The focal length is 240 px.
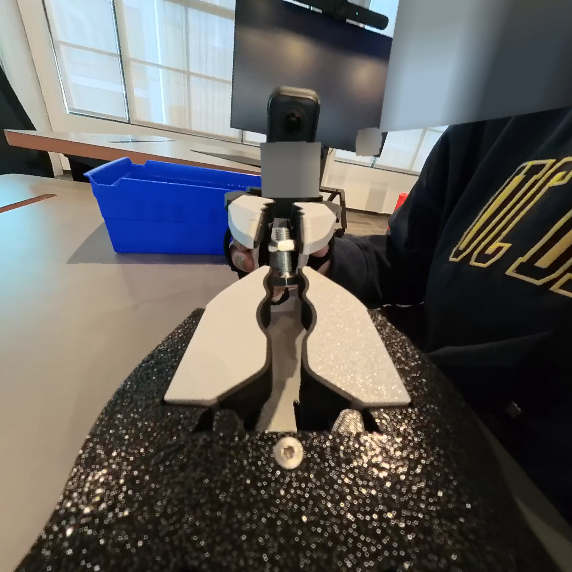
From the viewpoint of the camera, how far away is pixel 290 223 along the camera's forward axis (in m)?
0.18

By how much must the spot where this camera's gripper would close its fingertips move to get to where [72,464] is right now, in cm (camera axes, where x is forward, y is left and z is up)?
(-1.3, 11.7, -10.7)

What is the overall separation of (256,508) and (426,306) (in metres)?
0.29

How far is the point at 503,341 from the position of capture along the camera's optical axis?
0.18 m

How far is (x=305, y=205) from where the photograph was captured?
178mm

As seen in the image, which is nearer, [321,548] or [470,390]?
[321,548]

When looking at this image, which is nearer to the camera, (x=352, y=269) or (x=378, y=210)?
(x=352, y=269)

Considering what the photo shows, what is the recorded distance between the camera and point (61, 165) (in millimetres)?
3236

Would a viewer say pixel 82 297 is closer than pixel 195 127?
Yes

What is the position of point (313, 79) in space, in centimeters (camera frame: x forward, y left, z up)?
(229.9, -26.7, 197.6)

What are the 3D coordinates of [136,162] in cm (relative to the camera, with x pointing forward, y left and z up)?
(63.0, 39.1, 32.5)

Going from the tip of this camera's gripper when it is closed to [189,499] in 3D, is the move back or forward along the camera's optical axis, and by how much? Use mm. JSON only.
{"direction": "back", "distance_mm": 101}

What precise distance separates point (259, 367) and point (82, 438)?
5.86 inches

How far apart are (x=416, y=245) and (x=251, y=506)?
1.218 ft

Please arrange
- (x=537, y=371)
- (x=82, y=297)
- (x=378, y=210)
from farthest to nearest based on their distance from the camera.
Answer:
(x=378, y=210)
(x=82, y=297)
(x=537, y=371)

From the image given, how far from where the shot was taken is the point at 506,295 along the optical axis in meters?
0.18

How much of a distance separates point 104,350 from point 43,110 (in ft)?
15.10

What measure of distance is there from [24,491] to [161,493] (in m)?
0.15

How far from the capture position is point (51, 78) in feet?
9.51

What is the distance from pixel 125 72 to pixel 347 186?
3.37 m

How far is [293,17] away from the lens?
2055 millimetres

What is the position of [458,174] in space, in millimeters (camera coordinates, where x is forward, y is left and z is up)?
(270, -194, 126)

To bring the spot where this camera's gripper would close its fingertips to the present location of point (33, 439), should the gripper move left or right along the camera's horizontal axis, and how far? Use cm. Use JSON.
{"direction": "left", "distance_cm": 14.6}

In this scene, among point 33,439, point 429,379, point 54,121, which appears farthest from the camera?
point 54,121

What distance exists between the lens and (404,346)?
0.08 meters

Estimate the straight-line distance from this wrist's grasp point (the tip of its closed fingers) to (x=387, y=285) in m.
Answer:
0.27

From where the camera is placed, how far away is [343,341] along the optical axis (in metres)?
0.08
